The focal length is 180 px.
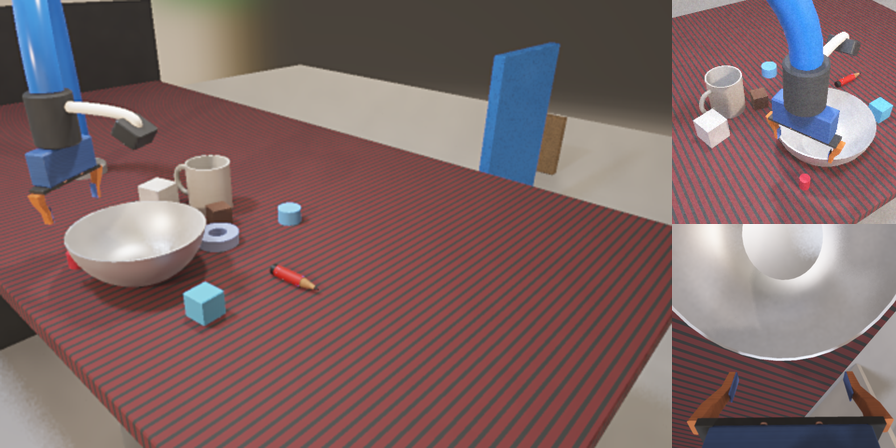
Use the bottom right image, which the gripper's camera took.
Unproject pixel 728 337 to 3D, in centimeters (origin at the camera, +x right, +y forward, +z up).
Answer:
(-5.2, 17.8, -0.2)

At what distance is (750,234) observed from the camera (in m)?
0.18

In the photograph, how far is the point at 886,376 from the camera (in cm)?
143.5

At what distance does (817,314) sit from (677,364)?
0.726 feet

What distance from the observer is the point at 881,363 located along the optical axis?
1.37 meters

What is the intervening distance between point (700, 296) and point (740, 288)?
4.2 centimetres

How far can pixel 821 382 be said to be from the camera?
0.30 meters

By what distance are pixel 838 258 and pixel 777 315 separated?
3.41 inches

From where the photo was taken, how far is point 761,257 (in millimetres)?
195

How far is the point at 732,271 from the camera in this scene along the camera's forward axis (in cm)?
19.5

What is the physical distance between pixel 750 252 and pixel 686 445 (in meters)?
0.42

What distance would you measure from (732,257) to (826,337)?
125mm

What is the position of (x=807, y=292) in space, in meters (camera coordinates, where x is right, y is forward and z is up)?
(0.027, 0.206, 0.049)

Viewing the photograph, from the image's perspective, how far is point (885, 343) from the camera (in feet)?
4.15

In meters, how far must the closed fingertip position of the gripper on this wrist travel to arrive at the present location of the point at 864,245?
0.14

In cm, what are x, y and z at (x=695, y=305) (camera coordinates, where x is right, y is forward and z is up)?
(-7.9, 16.9, 2.7)

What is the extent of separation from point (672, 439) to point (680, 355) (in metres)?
0.23

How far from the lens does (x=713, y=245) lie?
0.18 metres

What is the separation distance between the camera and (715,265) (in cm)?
18.5

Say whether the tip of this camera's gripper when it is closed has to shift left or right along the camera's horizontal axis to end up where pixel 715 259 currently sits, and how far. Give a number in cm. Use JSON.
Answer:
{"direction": "left", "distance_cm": 7.2}
